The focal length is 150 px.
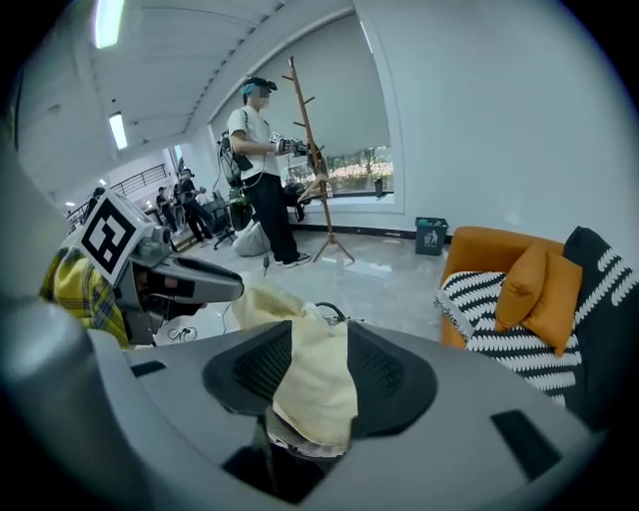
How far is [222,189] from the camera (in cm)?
286.7

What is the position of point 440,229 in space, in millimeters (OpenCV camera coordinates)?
(945, -165, 988)

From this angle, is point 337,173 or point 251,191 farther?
point 337,173

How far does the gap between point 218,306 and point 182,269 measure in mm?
1380

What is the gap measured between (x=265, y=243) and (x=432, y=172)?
185.4 cm

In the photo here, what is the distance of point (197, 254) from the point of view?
2373 mm

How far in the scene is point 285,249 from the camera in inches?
56.48

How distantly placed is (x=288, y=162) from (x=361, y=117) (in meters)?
1.162

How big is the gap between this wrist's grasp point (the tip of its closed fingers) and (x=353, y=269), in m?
1.163

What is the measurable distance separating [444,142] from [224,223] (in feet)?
9.706

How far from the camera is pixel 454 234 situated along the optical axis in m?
0.495

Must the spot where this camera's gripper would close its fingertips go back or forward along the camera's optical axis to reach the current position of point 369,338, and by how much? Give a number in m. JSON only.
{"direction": "back", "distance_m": 0.033}

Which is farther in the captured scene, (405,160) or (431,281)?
(405,160)

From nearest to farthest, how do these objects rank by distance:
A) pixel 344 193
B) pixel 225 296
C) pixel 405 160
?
pixel 225 296 → pixel 405 160 → pixel 344 193

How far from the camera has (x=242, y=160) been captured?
95.3 centimetres

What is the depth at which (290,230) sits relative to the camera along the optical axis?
1.408 meters

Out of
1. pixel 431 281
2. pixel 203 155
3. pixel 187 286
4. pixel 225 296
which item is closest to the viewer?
pixel 187 286

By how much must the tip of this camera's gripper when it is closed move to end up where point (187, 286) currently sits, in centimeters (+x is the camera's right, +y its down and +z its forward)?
(-12.0, -1.8, 0.9)

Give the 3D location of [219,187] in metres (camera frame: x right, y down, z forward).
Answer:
(-2.256, -1.415, 2.869)

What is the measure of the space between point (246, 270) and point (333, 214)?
120.5 cm

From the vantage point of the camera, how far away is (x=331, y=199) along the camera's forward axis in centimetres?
187.9

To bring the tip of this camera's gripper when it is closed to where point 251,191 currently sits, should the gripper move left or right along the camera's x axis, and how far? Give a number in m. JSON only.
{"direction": "left", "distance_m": 0.545}

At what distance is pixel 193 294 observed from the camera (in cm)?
12.0

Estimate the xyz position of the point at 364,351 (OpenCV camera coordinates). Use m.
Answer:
(0.026, 0.059, 0.076)

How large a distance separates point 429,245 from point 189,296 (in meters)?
1.436

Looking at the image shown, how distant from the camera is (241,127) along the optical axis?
2.595ft

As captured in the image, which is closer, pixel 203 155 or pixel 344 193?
pixel 344 193
